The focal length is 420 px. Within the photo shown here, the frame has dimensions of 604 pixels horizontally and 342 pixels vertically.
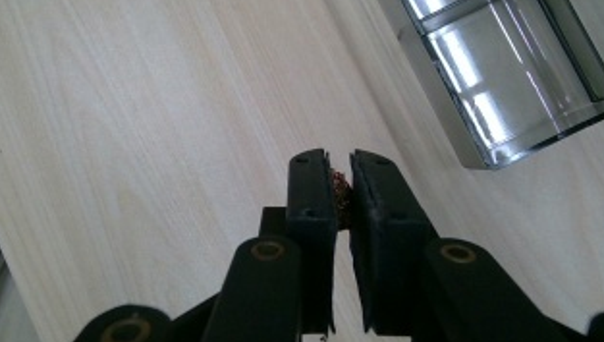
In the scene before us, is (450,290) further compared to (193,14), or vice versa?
(193,14)

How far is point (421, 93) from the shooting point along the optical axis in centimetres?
18.9

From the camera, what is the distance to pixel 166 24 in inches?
7.81

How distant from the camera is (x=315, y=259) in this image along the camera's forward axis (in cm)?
7.8

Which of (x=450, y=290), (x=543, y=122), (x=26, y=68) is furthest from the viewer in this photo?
(x=26, y=68)

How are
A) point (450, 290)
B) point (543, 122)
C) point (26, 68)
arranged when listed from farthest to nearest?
point (26, 68) > point (543, 122) > point (450, 290)

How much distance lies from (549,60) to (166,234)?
0.625ft

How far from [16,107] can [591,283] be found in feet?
0.921

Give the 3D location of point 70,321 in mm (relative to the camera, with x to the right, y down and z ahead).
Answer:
(-113, 73, 205)

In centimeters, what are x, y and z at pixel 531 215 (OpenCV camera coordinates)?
(10.1, 1.9, 18.6)

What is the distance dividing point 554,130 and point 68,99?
0.227 m

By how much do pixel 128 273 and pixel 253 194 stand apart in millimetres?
72

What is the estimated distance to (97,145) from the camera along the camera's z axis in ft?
0.663

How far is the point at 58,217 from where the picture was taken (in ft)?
0.671

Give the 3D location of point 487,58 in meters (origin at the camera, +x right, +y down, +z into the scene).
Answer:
(0.083, -0.050, 0.185)

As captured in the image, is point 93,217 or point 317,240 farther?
point 93,217

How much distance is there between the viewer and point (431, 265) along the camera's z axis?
0.068m

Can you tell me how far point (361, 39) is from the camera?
0.190 metres

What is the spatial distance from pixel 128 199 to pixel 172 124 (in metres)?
0.042

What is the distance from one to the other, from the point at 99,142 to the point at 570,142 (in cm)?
21.7

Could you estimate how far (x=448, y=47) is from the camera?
0.614ft

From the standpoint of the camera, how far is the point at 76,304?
0.205m
